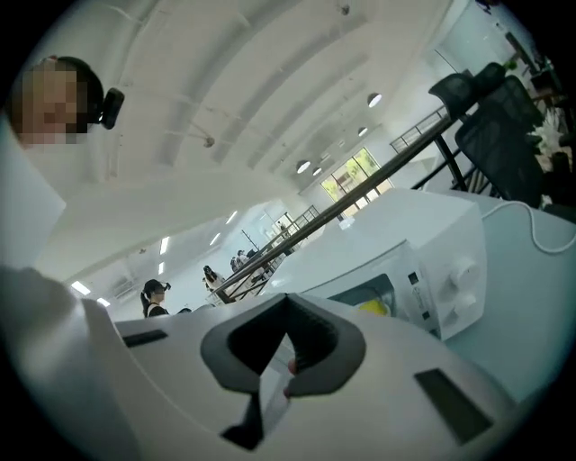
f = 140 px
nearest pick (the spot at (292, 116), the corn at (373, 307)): The corn at (373, 307).
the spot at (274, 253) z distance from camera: 1.18 m.
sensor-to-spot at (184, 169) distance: 2.68 m.
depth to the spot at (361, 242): 0.22 m.
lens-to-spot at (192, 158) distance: 2.61 m.
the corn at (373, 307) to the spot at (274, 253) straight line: 0.98 m.
